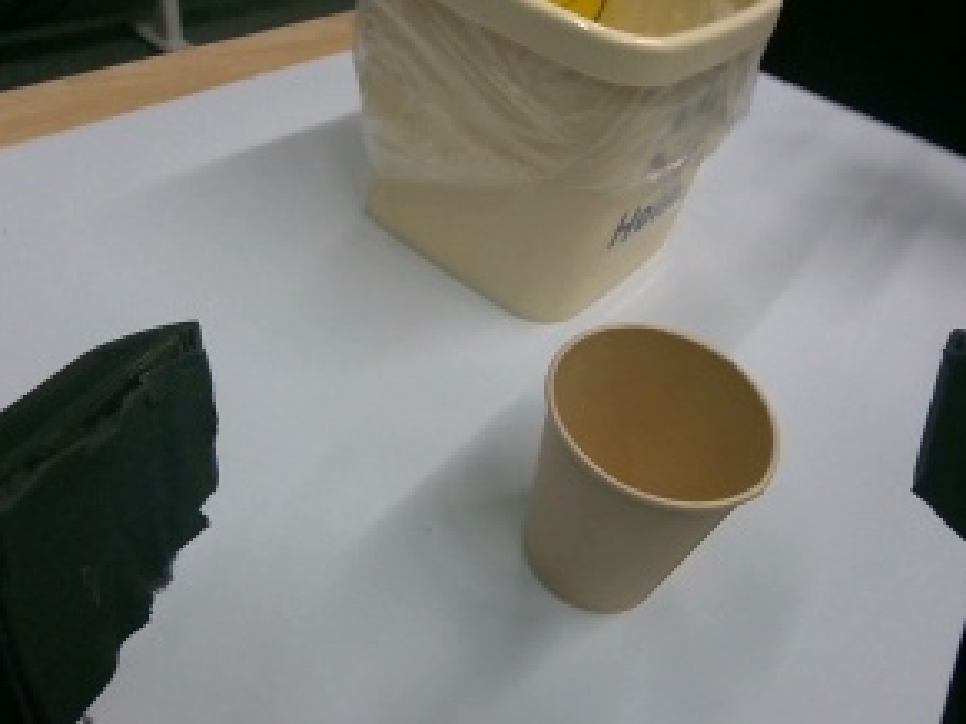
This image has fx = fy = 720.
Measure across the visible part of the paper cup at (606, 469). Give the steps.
Actual size ≈ 9.3 cm
Edge pixels: (526, 546), (724, 359)
Apparent size = √((724 - 526)² + (546 - 359)²) = 272 px
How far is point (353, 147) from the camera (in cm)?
45.3
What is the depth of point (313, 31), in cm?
61.9
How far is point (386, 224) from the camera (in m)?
0.390
